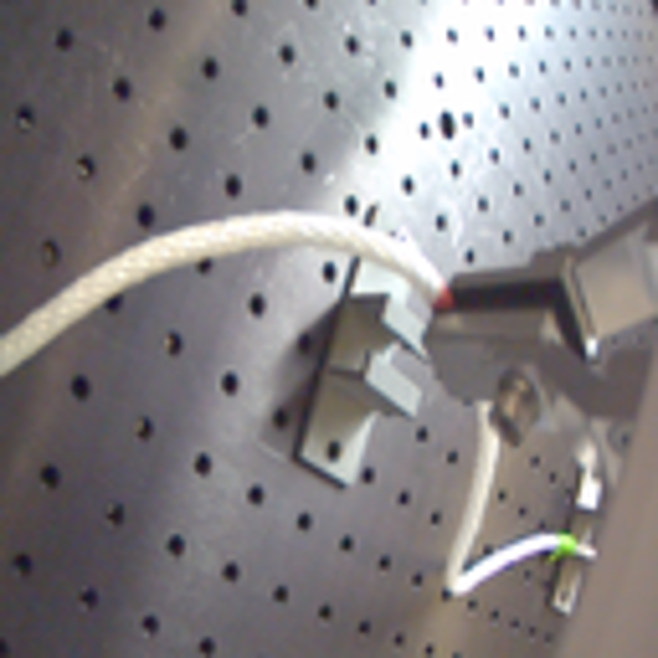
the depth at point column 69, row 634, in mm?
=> 162 mm.
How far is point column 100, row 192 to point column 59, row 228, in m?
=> 0.017 m.
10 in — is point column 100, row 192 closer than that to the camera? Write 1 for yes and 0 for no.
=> 1
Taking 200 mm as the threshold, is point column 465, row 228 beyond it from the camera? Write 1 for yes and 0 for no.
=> 1
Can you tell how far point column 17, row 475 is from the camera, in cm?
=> 15.3 cm.
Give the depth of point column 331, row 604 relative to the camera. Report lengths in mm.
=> 228 mm.
